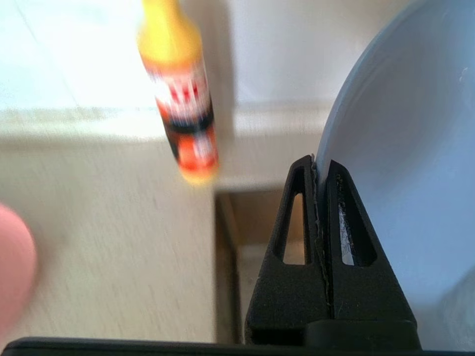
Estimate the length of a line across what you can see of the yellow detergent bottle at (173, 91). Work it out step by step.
Real span ≈ 5.4 cm
Edges: (154, 94), (207, 86)
Apparent span = sqrt((207 - 154)^2 + (94 - 86)^2) = 54 px
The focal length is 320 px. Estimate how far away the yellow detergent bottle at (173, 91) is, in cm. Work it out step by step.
Distance = focal length * real span / apparent span = 320 * 5.4 / 54 = 32.0 cm
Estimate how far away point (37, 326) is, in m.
0.317
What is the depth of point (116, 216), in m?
0.385
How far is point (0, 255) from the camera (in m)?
0.344
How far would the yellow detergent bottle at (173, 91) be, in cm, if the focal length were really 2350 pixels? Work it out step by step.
Distance = focal length * real span / apparent span = 2350 * 5.4 / 54 = 235.0 cm
